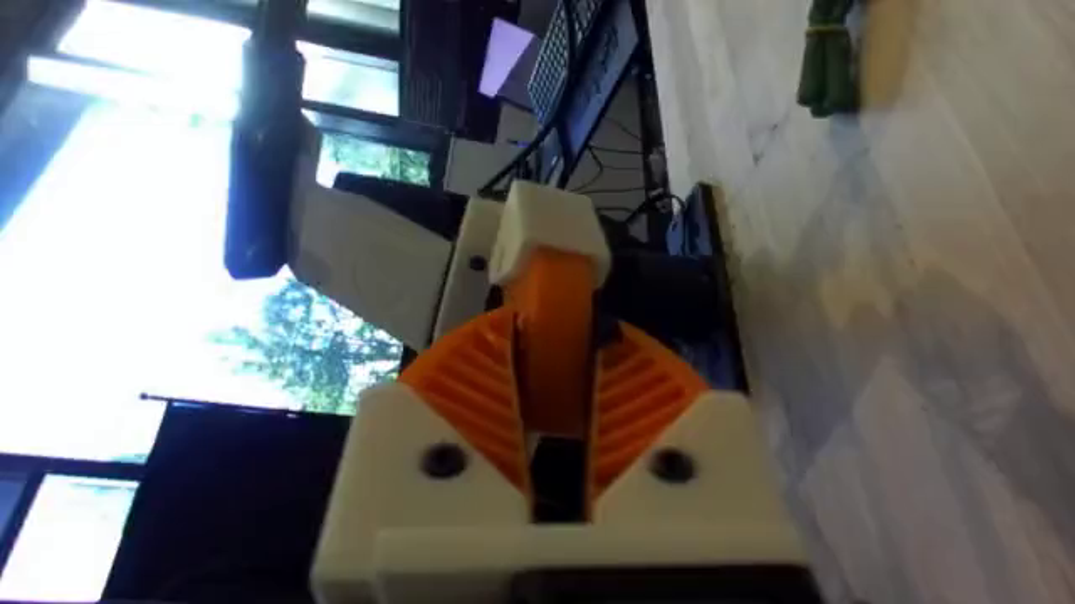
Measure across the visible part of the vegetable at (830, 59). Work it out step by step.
Physical span ≈ 3.1 cm
Edge pixels: (803, 59), (857, 59)
Span in pixels = 857 - 803 = 54 px
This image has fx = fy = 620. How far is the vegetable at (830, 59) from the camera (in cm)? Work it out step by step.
Depth = focal length · physical span / span in pixels = 620 · 3.1 / 54 = 35.6 cm
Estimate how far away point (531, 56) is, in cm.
167.6
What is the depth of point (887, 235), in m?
0.294
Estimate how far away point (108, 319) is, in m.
2.754
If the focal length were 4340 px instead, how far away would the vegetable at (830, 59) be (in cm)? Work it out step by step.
Depth = focal length · physical span / span in pixels = 4340 · 3.1 / 54 = 249.1 cm
